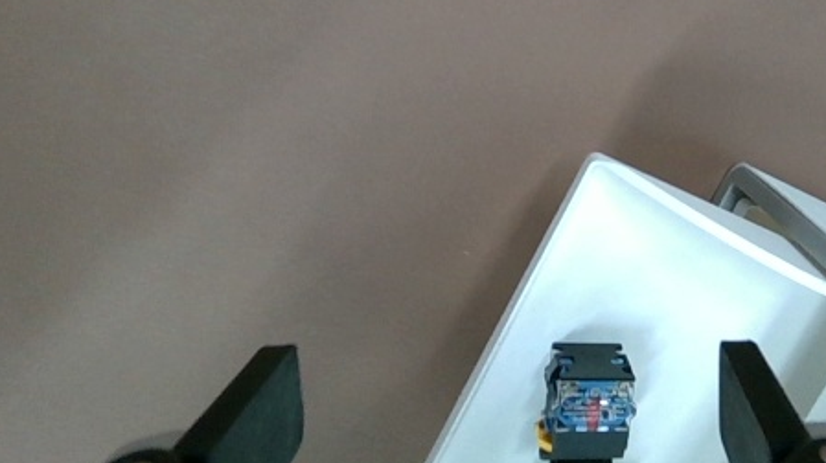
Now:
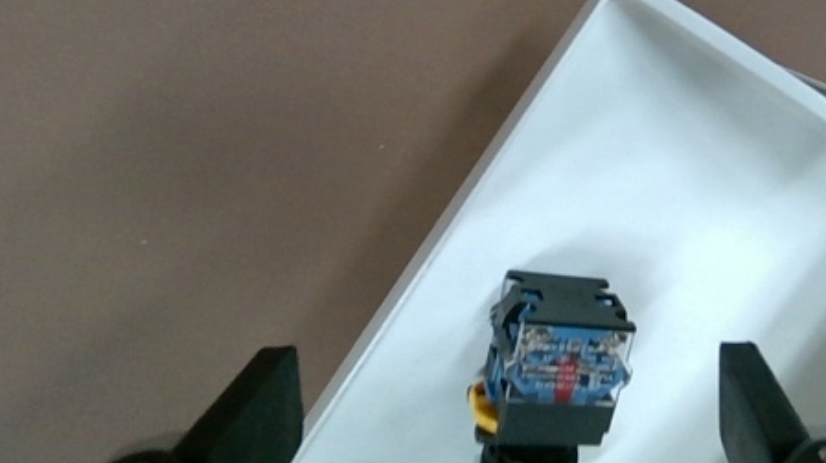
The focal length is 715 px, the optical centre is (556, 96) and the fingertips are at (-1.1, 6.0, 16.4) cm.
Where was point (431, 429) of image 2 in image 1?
[515, 453]
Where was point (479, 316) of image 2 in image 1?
[536, 375]
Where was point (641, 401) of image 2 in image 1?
[658, 427]
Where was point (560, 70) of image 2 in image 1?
[567, 216]
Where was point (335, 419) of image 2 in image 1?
[450, 451]
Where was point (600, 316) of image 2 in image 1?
[612, 372]
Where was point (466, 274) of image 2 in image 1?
[525, 348]
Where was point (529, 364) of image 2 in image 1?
[568, 406]
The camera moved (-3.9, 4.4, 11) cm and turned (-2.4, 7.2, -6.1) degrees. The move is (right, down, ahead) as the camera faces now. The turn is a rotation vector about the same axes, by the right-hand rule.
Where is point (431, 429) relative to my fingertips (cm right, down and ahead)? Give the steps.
Match in image 1: (515, 453)
Lens distortion: small
Without the rotation = (515, 453) rotated by (2.4, -7.2, 6.1) degrees = (389, 411)
Disparity in x = 389 − 431 = -42 px
Pixels from centre = 389 − 556 = -167 px
Depth = (focal length × move right − pixels from centre × move ahead) ÷ disparity = (715 × (-3.9) − (-167) × 11) ÷ (-42) = (-2788.5 − (-1837)) ÷ (-42) = -951.5 ÷ (-42) = 22.7 cm
Right of the camera = (x − centre x) × depth ÷ focal length = (431 − 556) × 22.7 ÷ 715 = -4.0 cm
Down from the camera = (y − centre y) × depth ÷ focal length = (429 − 96) × 22.7 ÷ 715 = 10.6 cm
Offset = (right, down, depth) − fingertips = (-4.0, 10.6, 22.7) − (-1.1, 6.0, 16.4) = (-2.9, 4.6, 6.3) cm
If I closed now, would that point be between the fingertips? no
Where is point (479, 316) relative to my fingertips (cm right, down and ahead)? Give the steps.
Match in image 1: (536, 375)
Lens distortion: small
Without the rotation = (536, 375) rotated by (2.4, -7.2, 6.1) degrees = (418, 336)
Disparity in x = 418 − 479 = -61 px
Pixels from centre = 418 − 556 = -138 px
Depth = (focal length × move right − pixels from centre × move ahead) ÷ disparity = (715 × (-3.9) − (-138) × 11) ÷ (-61) = (-2788.5 − (-1518)) ÷ (-61) = -1270.5 ÷ (-61) = 20.8 cm
Right of the camera = (x − centre x) × depth ÷ focal length = (479 − 556) × 20.8 ÷ 715 = -2.2 cm
Down from the camera = (y − centre y) × depth ÷ focal length = (316 − 96) × 20.8 ÷ 715 = 6.4 cm
Offset = (right, down, depth) − fingertips = (-2.2, 6.4, 20.8) − (-1.1, 6.0, 16.4) = (-1.1, 0.4, 4.4) cm
If I closed now, would that point be between the fingertips? no
